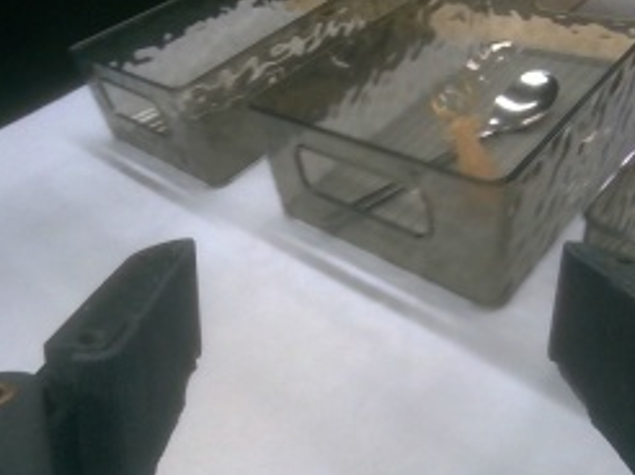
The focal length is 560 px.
Could you tell me the width of the spoon @ (520, 104)? A rough figure will do.
1 inch
I want to know how far the spoon @ (520, 104) is from the camera.
[1] 25 inches
[2] 14 inches
2
How much length does the spoon @ (520, 104) have?
[1] 5 inches
[2] 1 inch
[3] 2 inches
3
